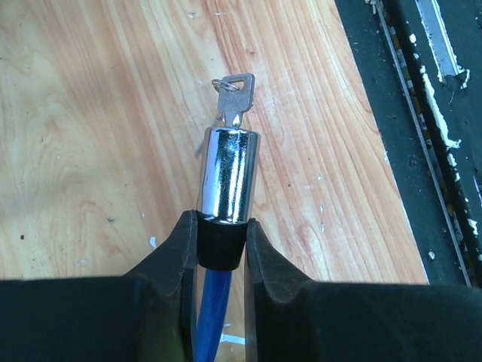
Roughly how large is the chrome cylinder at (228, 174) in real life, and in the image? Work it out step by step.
Actual size ≈ 3.8 cm
Edges: (223, 223), (233, 128)
Apparent size = √((233 - 223)² + (223 - 128)²) = 96 px
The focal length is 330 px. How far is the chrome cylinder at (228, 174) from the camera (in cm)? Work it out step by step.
Depth = focal length · actual size / apparent size = 330 · 3.8 / 96 = 13.1 cm
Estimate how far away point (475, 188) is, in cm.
17.9
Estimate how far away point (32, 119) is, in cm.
17.9
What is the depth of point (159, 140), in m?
0.179
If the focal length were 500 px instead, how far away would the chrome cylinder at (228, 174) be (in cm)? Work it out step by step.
Depth = focal length · actual size / apparent size = 500 · 3.8 / 96 = 19.8 cm
